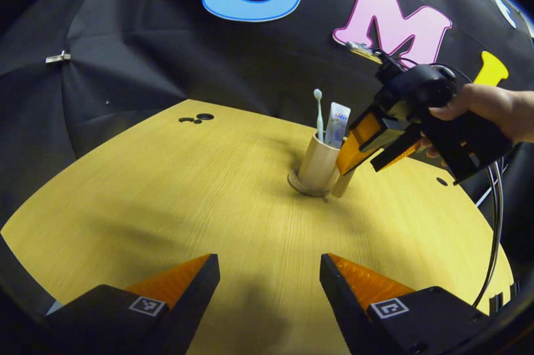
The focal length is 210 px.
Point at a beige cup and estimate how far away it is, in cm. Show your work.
Pixel: (312, 179)
Endpoints: (303, 159), (336, 179)
Size in pixels = √((336 − 303)² + (179 − 159)²) = 39 px
True size ≈ 7.0 cm
Distance = focal length × true size ÷ size in pixels = 210 × 7.0 ÷ 39 = 37.7 cm
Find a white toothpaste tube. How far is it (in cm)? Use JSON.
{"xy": [338, 114], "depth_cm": 33.4}
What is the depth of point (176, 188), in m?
0.302
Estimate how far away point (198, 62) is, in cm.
53.6
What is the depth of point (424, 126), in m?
0.189
